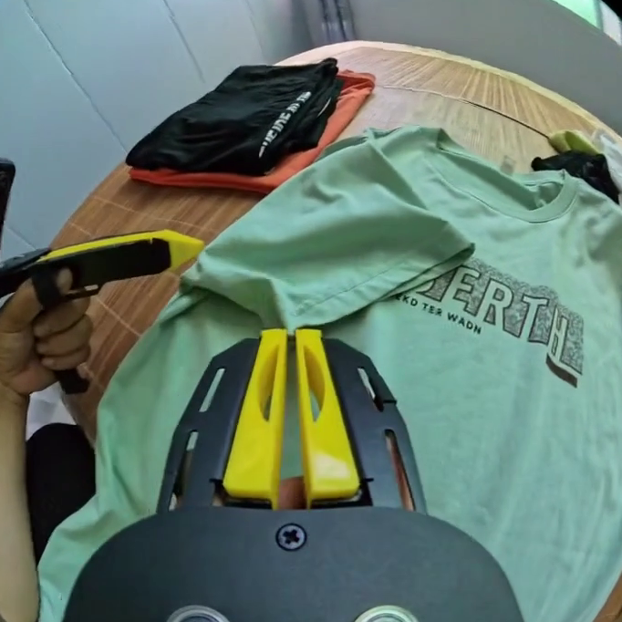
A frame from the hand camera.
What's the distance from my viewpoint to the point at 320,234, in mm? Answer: ~219 mm
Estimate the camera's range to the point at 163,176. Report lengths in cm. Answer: ~34.5 cm
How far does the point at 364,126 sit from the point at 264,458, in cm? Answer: ~46.1 cm
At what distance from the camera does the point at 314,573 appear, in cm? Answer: ~3.2 cm
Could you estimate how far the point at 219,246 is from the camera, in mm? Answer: ~224 mm
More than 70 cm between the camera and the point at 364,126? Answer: no
